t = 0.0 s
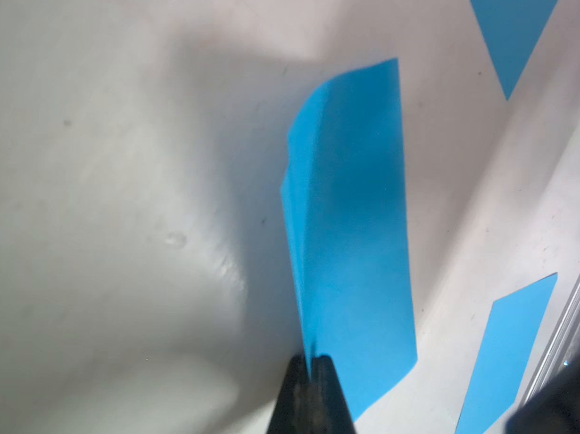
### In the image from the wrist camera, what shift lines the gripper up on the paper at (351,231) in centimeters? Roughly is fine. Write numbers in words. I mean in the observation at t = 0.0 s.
Right by one centimetre; up by four centimetres

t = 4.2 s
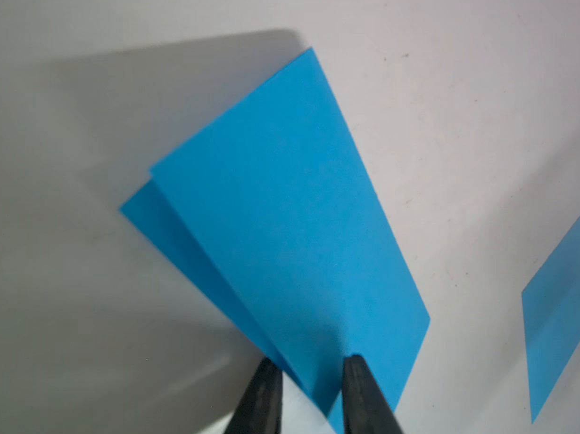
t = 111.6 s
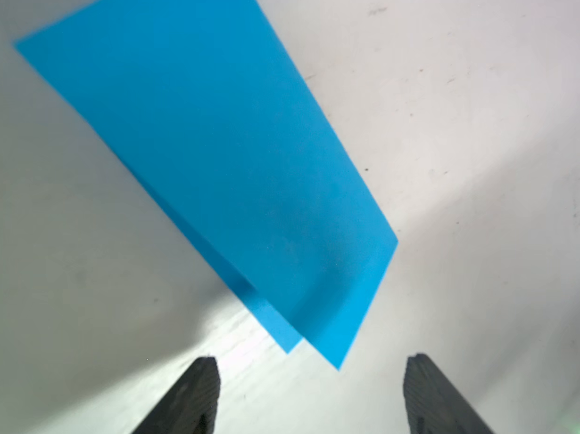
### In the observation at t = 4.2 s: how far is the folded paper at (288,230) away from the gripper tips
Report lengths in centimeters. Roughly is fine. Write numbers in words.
Four centimetres

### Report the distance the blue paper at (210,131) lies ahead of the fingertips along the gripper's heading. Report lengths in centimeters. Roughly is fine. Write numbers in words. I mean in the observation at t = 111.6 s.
Three centimetres

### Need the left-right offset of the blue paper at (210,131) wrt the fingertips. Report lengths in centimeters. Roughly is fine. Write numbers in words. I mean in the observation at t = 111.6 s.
Left by three centimetres

